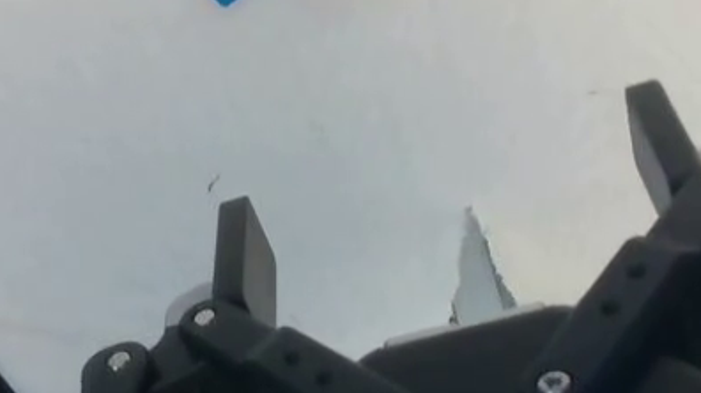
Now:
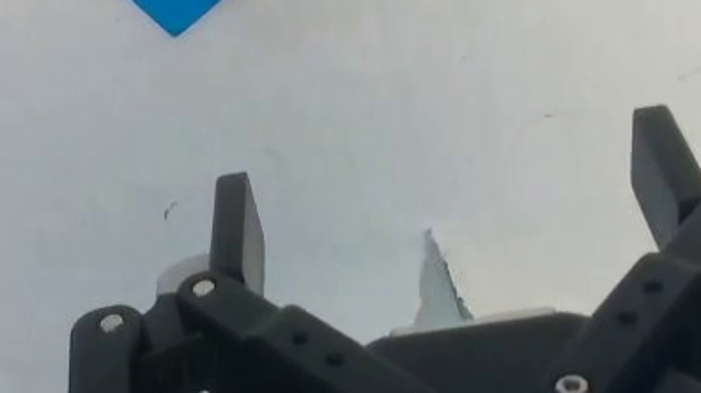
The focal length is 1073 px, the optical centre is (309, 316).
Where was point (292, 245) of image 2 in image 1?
[334, 219]
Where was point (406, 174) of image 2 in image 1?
[448, 150]
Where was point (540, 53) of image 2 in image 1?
[586, 29]
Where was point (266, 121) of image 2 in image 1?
[311, 94]
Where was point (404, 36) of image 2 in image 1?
[450, 10]
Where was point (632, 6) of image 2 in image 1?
out of view
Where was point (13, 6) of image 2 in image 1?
out of view
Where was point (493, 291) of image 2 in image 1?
[531, 270]
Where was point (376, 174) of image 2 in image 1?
[418, 149]
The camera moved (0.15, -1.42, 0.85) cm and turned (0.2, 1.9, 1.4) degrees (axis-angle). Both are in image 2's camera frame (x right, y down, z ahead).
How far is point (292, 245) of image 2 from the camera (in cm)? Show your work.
Same point in image 1: (334, 219)
Lens distortion: small
Without the rotation = (334, 219) rotated by (-0.2, -1.9, -1.4) degrees = (296, 223)
Shift in y = 223 - 245 = -22 px
Pixels from centre = 223 - 316 = -93 px
Depth = (focal length × move down - pixels from centre × move ahead) / shift = (1073 × (-1.42) - (-93) × 0.85) / (-22) = (-1523.66 - (-79.05)) / (-22) = -1444.61 / (-22) = 65.7 cm
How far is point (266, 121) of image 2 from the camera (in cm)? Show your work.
Same point in image 1: (311, 94)
Lens distortion: small
Without the rotation = (311, 94) rotated by (-0.2, -1.9, -1.4) degrees = (270, 98)
Shift in y = 98 - 121 = -23 px
Pixels from centre = 98 - 316 = -218 px
Depth = (focal length × move down - pixels from centre × move ahead) / shift = (1073 × (-1.42) - (-218) × 0.85) / (-23) = (-1523.66 - (-185.3)) / (-23) = -1338.36 / (-23) = 58.2 cm
